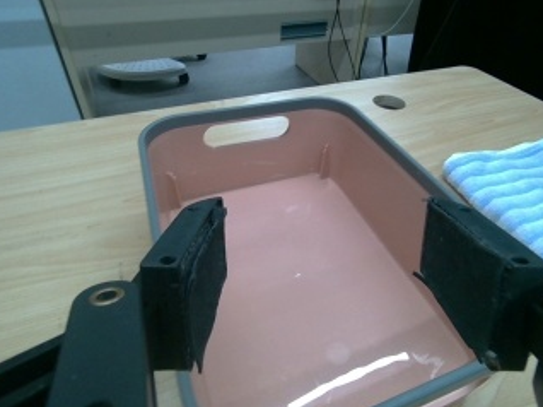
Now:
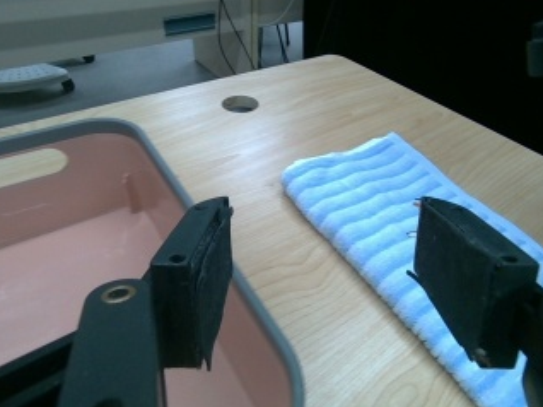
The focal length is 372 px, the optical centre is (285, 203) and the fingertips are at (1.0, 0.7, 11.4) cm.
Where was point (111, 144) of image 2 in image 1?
[324, 118]
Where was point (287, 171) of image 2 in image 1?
[450, 161]
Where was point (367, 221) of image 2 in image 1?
[530, 210]
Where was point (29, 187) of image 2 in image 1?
[258, 145]
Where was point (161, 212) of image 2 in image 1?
[349, 181]
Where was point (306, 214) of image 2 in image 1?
[469, 198]
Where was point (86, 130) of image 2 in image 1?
[308, 105]
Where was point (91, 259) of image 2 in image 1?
[296, 209]
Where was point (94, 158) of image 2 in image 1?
[307, 128]
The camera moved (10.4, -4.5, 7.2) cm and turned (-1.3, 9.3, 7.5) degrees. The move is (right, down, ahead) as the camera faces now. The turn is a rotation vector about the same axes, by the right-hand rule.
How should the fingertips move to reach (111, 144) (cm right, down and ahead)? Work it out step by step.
Match in image 1: (324, 118)
Lens distortion: small
Corrected for the turn = (324, 118) rotated by (1.3, -9.3, -7.5) degrees = (252, 109)
Disparity in x = 252 − 111 = 141 px
Pixels from centre = 252 − 285 = -33 px
Depth = (focal length × move right − pixels from centre × move ahead) / disparity = (372 × 10.4 − (-33) × 7.2) / 141 = (3868.8 − (-237.6)) / 141 = 4106.4 / 141 = 29.1 cm
Right of the camera = (x − centre x) × depth / focal length = (111 − 285) × 29.1 / 372 = -13.6 cm
Down from the camera = (y − centre y) × depth / focal length = (144 − 203) × 29.1 / 372 = -4.6 cm
From the fingertips = (right, down, depth) − fingertips = (-13.6, -4.6, 29.1) − (1.0, 0.7, 11.4) = (-14.6, -5.3, 17.7) cm
Between the fingers? no
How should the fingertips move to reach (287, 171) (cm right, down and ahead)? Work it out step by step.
Match in image 1: (450, 161)
Lens distortion: small
Corrected for the turn = (450, 161) rotated by (1.3, -9.3, -7.5) degrees = (376, 139)
Disparity in x = 376 − 287 = 89 px
Pixels from centre = 376 − 285 = 91 px
Depth = (focal length × move right − pixels from centre × move ahead) / disparity = (372 × 10.4 − 91 × 7.2) / 89 = (3868.8 − 655.2) / 89 = 3213.6 / 89 = 36.1 cm
Right of the camera = (x − centre x) × depth / focal length = (287 − 285) × 36.1 / 372 = 0.2 cm
Down from the camera = (y − centre y) × depth / focal length = (171 − 203) × 36.1 / 372 = -3.1 cm
From the fingertips = (right, down, depth) − fingertips = (0.2, -3.1, 36.1) − (1.0, 0.7, 11.4) = (-0.8, -3.8, 24.7) cm
Between the fingers? no
